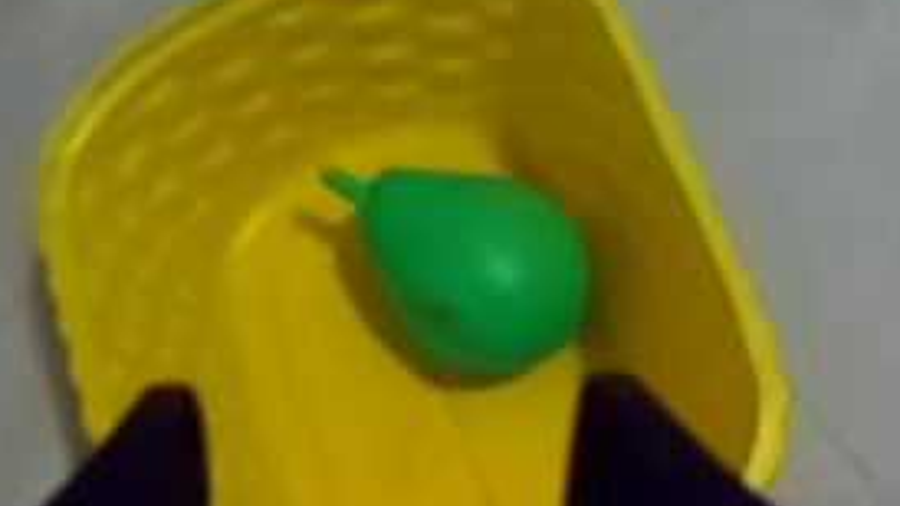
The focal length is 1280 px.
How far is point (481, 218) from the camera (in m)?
0.435
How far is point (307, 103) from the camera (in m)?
0.485
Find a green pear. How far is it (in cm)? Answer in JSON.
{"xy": [474, 264], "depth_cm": 42.8}
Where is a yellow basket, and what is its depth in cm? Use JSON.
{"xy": [681, 274], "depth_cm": 36.9}
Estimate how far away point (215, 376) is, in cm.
47.0
